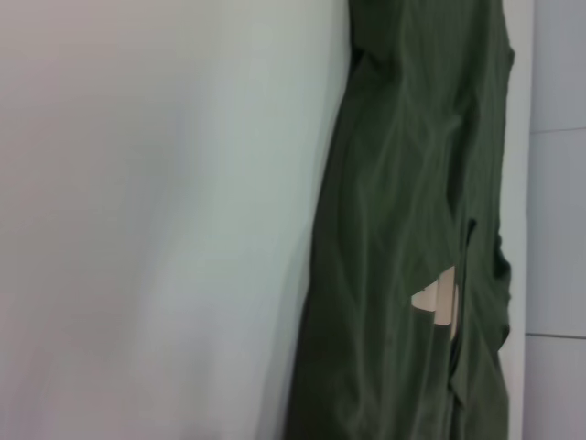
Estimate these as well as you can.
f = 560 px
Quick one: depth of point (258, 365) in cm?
19.0 cm.
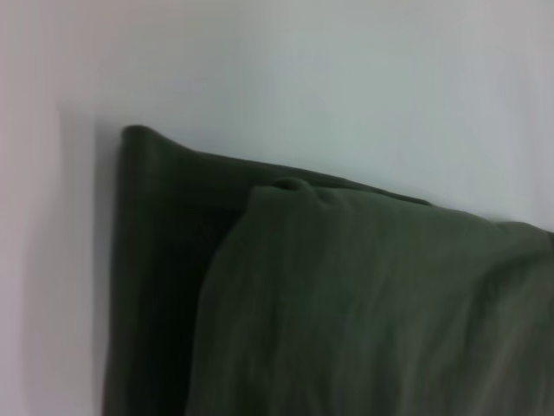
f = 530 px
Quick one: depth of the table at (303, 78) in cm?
23.6 cm.
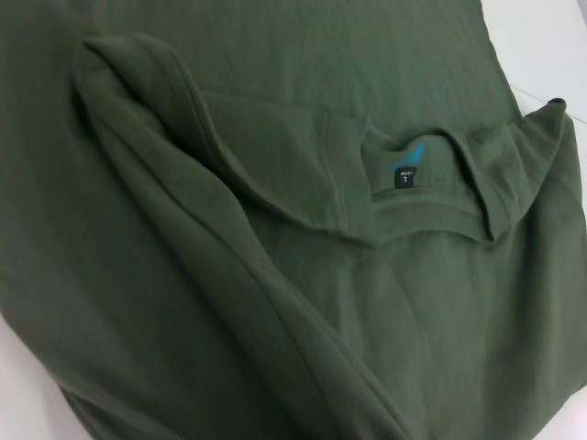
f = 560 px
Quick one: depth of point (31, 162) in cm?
20.7 cm.
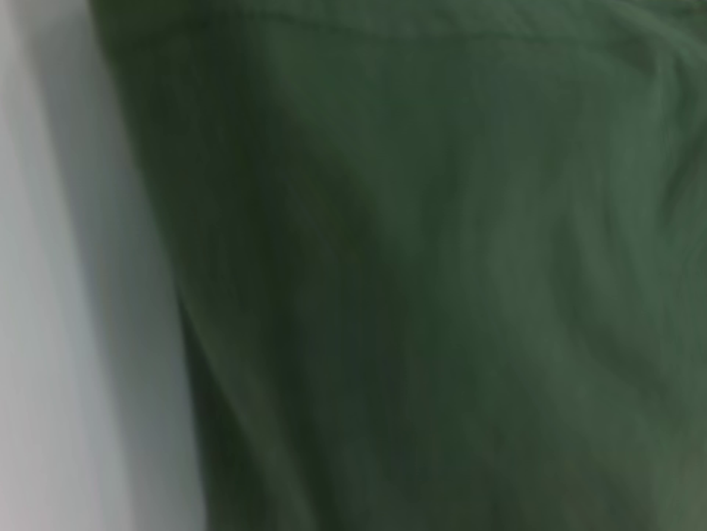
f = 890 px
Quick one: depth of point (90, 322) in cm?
15.4 cm.
